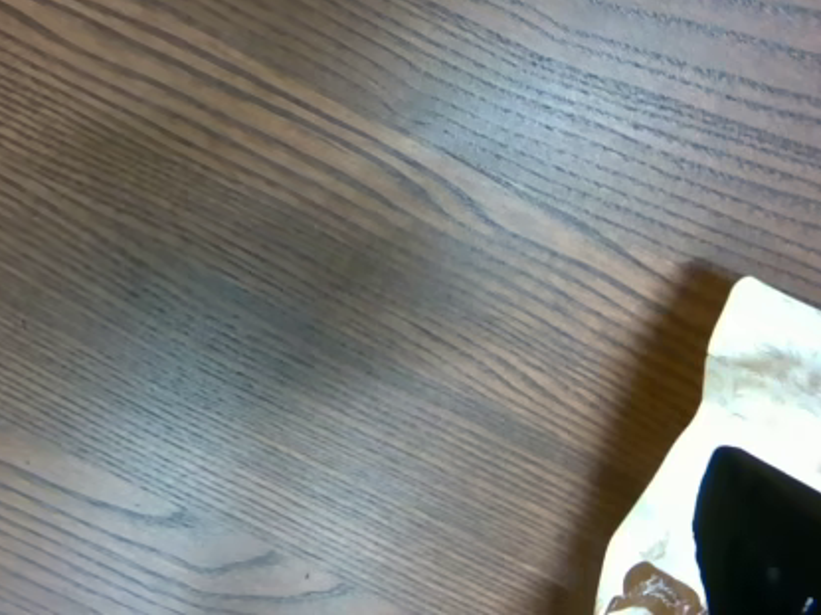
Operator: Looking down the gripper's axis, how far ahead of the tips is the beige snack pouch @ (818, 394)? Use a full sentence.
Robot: Measured along the approach axis, the fingertips are short of the beige snack pouch @ (818, 394) by 102mm.
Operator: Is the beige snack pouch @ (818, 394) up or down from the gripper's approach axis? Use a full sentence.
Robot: For pointing at the beige snack pouch @ (818, 394), the required vertical shift in the tool frame is down.
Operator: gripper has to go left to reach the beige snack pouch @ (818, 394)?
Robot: No.
